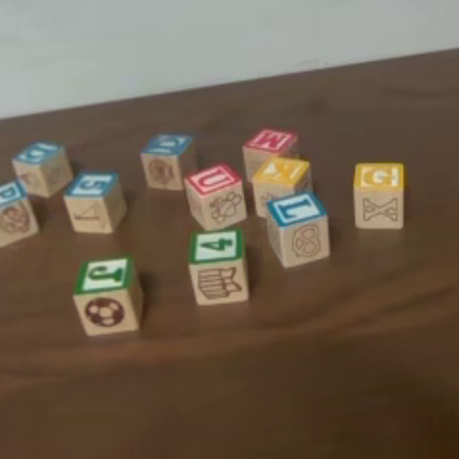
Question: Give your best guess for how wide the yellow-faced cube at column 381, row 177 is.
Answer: That'd be about 30 millimeters.

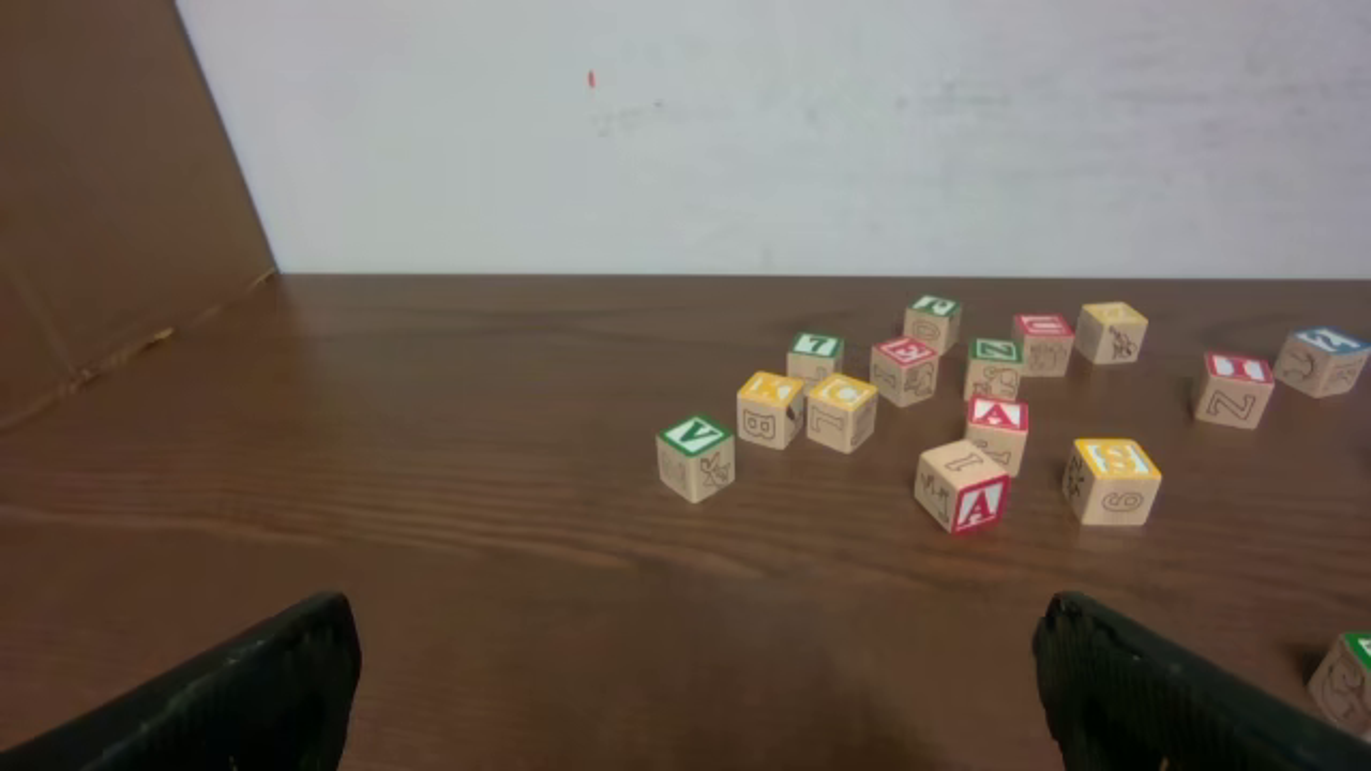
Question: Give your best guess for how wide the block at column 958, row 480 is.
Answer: That'd be about 48 millimeters.

